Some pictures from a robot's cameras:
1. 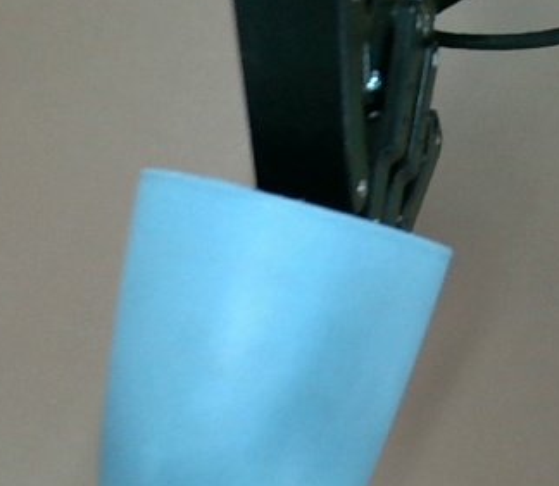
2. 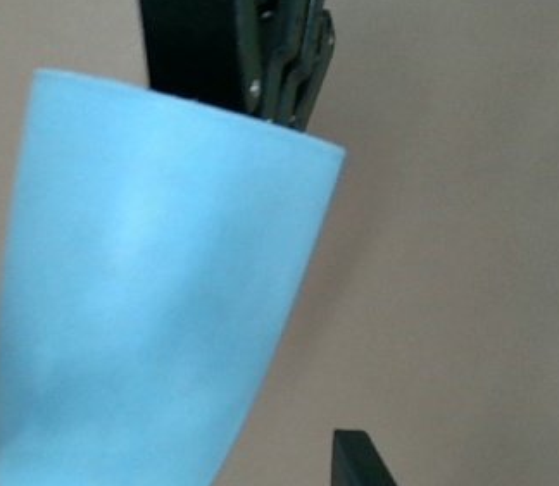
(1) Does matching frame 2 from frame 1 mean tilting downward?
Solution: Yes.
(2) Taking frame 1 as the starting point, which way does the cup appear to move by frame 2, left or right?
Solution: Left.
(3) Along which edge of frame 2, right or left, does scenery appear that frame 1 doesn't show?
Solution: Right.
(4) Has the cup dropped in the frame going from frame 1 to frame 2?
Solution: No.
